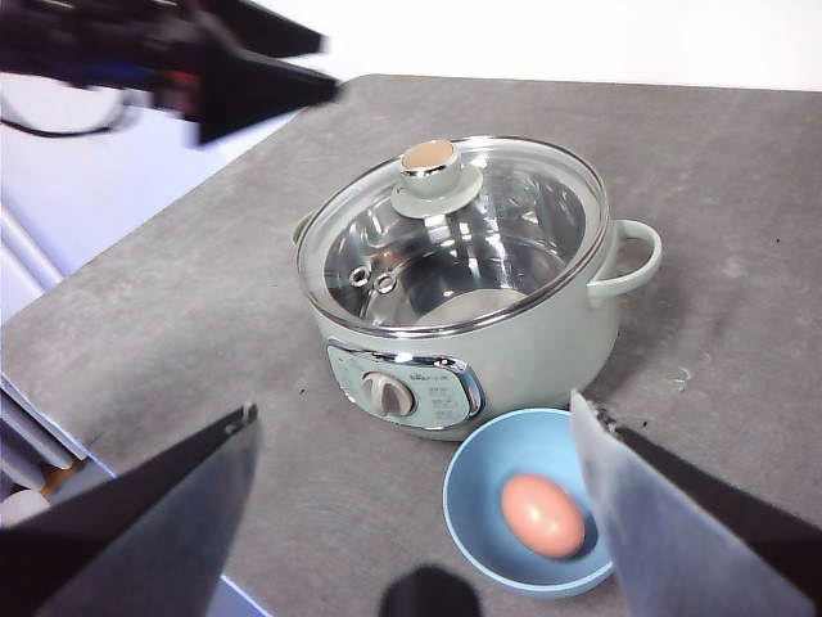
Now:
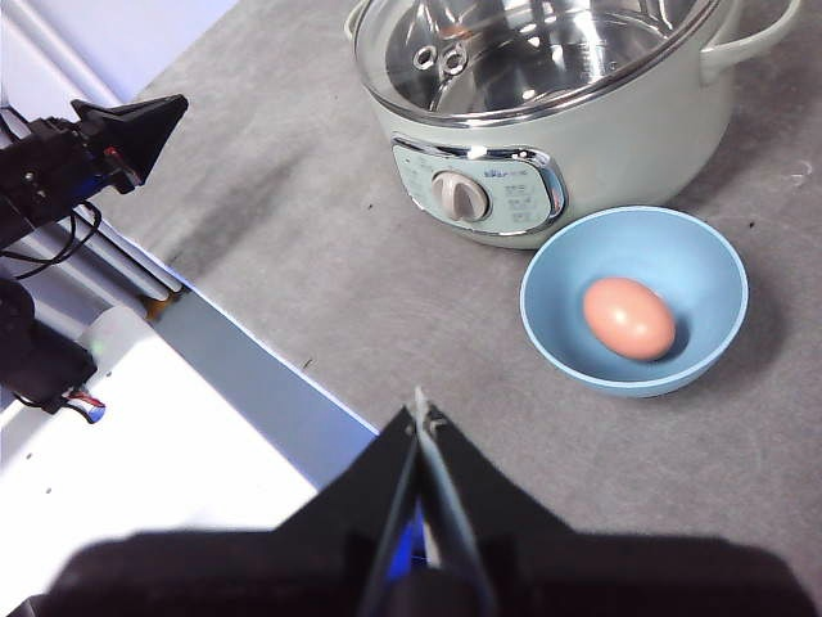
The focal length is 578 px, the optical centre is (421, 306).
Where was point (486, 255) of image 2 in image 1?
[412, 444]
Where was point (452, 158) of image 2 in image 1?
[381, 362]
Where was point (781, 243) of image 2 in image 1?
[671, 442]
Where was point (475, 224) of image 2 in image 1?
[402, 419]
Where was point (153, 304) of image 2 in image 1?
[54, 472]
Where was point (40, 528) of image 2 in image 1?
out of view
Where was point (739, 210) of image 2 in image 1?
[633, 409]
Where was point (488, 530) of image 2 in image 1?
on the gripper
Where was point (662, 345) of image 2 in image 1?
[573, 543]
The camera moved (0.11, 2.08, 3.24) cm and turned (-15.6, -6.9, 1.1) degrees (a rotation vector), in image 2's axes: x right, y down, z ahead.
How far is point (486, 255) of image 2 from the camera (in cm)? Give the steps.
Match in image 1: (412, 444)
Lens distortion: small
Corrected for the turn = (412, 444) rotated by (15.6, 6.9, -1.1) degrees = (483, 284)
Parallax in y = 284 - 255 = 29 px
Pixels from centre = 284 - 306 = -22 px
Depth = (focal length · move down - pixels from centre · move ahead) / parallax = (578 · 2.08 - (-22) · 3.24) / 29 = (1202.24 - (-71.28)) / 29 = 1273.52 / 29 = 43.9 cm
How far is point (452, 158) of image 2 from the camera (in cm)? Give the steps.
Match in image 1: (381, 362)
Lens distortion: small
Corrected for the turn = (381, 362) rotated by (15.6, 6.9, -1.1) degrees = (451, 203)
Parallax in y = 203 - 158 = 45 px
Pixels from centre = 203 - 306 = -103 px
Depth = (focal length · move down - pixels from centre · move ahead) / parallax = (578 · 2.08 - (-103) · 3.24) / 45 = (1202.24 - (-333.72)) / 45 = 1535.96 / 45 = 34.1 cm
